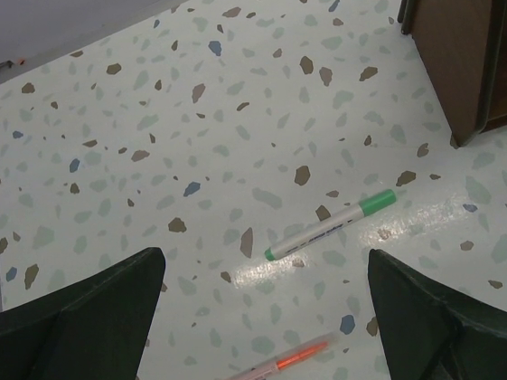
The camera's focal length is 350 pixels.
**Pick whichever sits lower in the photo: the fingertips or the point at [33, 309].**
The point at [33, 309] is lower in the photo.

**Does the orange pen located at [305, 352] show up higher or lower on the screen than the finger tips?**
In the photo, the orange pen located at [305, 352] appears lower than the finger tips.

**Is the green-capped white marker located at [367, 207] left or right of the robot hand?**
That's right.

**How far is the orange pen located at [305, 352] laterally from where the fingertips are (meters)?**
0.026 meters right, approximately.

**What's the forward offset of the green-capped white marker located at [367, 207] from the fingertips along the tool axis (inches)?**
4.4 inches along the approach axis.

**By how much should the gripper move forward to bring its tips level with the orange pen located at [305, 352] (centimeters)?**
Around 1.8 centimeters forward.

